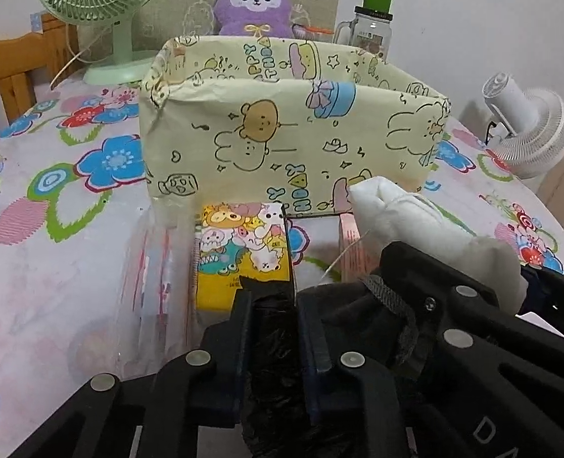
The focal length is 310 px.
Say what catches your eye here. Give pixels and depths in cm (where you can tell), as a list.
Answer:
- crumpled black plastic bag (298, 447)
- cartoon tissue pack (240, 255): 15.9 cm

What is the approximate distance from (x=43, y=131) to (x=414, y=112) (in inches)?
15.53

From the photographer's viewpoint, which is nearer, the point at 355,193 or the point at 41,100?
the point at 355,193

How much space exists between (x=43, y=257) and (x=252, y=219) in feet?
0.485

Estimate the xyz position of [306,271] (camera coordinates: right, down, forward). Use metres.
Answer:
(0.015, 0.026, 0.187)

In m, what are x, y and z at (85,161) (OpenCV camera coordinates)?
(-0.185, -0.063, 0.247)

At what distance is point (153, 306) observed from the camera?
0.436 ft

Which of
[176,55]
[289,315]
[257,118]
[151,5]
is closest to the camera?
[289,315]

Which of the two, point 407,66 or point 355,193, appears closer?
point 355,193

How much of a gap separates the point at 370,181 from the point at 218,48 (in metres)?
0.213

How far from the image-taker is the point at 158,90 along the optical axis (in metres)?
0.134

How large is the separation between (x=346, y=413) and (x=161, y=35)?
0.685m

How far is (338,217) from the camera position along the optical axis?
225 millimetres

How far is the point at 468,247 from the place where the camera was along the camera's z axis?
0.326 ft

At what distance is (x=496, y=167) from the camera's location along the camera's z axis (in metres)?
0.342

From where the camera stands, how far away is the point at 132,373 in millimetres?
117

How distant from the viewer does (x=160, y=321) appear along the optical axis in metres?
0.129

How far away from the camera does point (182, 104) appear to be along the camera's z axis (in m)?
0.141
